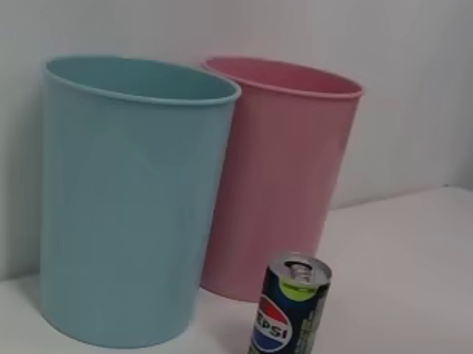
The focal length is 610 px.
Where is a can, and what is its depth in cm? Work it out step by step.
Pixel: (289, 317)
Opposite edges: (257, 312), (317, 327)
Size in the image = √((317 - 257)² + (327 - 312)²) = 62 px
Physical size ≈ 4.8 cm
Distance = focal length · physical size / size in the image = 610 · 4.8 / 62 = 47.2 cm
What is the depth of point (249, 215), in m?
0.583
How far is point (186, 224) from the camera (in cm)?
48.9
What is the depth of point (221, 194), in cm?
58.7
